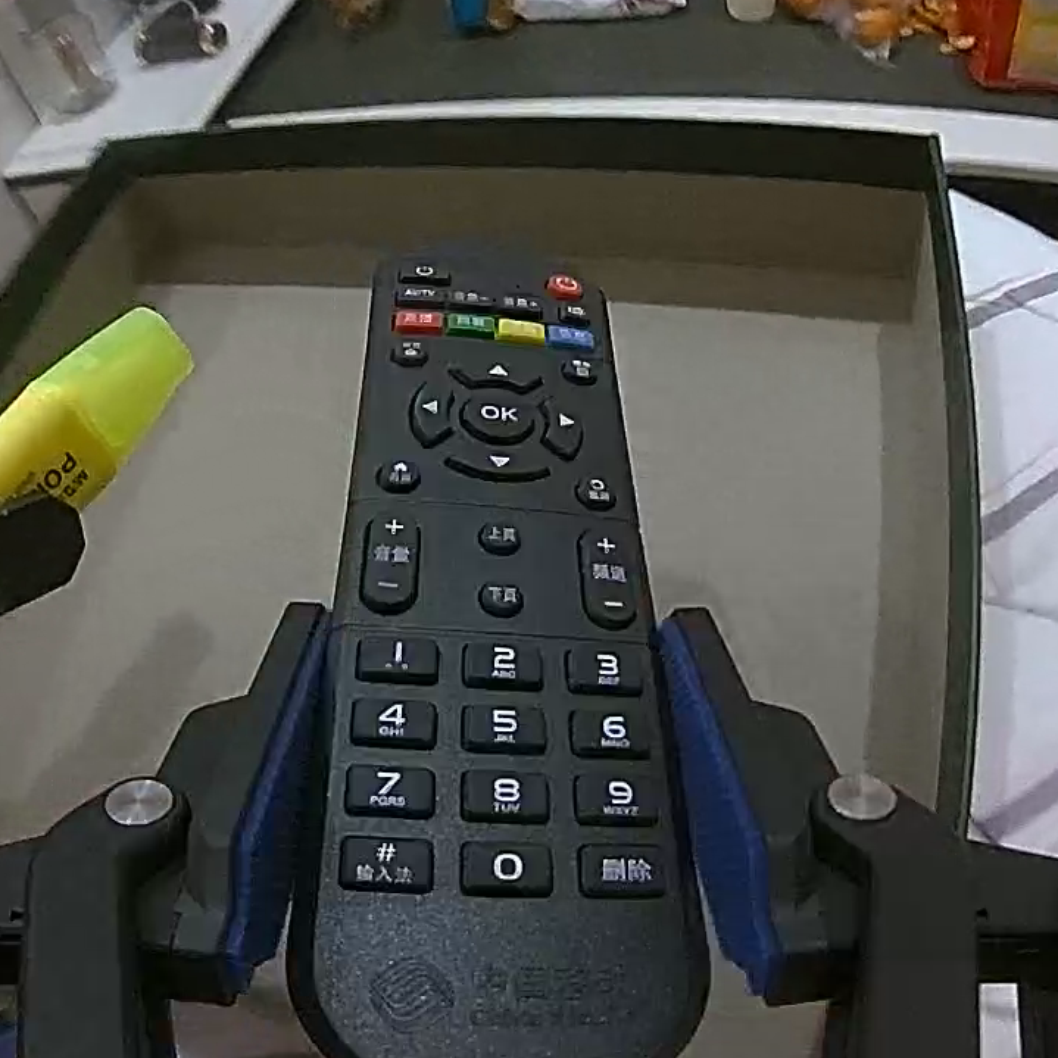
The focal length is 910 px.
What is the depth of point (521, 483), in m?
0.130
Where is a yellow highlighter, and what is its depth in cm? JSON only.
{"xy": [80, 421], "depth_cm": 16.2}
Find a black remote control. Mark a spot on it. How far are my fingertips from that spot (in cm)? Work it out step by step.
Where the fingertips would meet: pixel (499, 655), depth ~ 12.9 cm
Black remote control: pixel (496, 932), depth ~ 8.2 cm
Ahead = object depth - fingertip depth = 8.2 - 12.9 = -4.7 cm
Right of the fingertips ~ -0.1 cm
Down from the fingertips ~ 1.7 cm
Distance = sqrt(ahead**2 + right**2 + down**2) = sqrt((-4.7)**2 + (-0.1)**2 + 1.7**2) = 5.0 cm
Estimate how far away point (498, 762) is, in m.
0.096
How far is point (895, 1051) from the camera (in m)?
0.048
